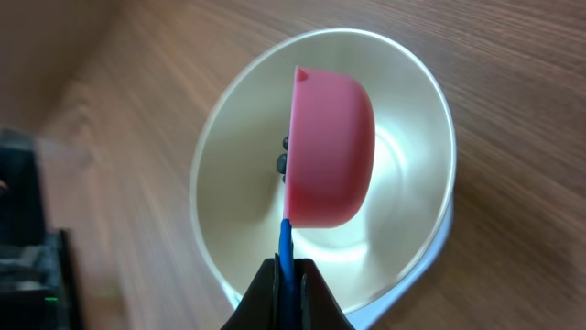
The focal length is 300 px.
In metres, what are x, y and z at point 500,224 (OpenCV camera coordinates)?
(0.140, 0.040, 0.195)

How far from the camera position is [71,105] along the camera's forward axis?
70.2 cm

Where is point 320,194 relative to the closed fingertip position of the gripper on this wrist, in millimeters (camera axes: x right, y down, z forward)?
(13, -21, 36)

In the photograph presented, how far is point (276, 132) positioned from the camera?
0.247m

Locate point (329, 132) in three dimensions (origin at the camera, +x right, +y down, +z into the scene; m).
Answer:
(0.017, -0.014, 0.129)

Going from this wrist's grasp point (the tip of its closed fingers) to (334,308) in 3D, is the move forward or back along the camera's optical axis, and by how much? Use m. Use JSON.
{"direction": "back", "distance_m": 0.032}

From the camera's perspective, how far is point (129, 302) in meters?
0.390

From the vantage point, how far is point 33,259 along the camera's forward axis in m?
0.505

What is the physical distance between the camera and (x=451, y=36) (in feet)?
0.804

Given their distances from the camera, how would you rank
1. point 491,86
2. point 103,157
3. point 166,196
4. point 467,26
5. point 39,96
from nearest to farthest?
point 491,86 → point 467,26 → point 166,196 → point 103,157 → point 39,96

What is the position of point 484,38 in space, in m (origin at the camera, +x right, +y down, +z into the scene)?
(0.153, -0.099, 0.230)

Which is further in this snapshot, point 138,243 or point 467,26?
point 138,243

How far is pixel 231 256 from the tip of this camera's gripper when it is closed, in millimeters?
112

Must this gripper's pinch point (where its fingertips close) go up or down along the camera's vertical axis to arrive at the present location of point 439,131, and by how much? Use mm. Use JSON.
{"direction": "up", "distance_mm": 50}

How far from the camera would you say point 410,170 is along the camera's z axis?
192mm

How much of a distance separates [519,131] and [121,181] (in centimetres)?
51.7

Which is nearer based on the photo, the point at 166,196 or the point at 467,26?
the point at 467,26

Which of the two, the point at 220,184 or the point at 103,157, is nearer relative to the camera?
the point at 220,184

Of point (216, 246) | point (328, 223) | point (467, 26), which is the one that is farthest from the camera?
point (467, 26)

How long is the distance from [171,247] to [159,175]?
11.0 cm

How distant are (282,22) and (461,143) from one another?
255 millimetres

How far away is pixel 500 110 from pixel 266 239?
19.5cm

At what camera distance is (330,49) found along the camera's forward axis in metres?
0.186

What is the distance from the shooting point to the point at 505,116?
209 mm

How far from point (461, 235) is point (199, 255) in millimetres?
266

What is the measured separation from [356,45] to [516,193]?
14.4 cm

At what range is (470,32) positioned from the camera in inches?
9.36
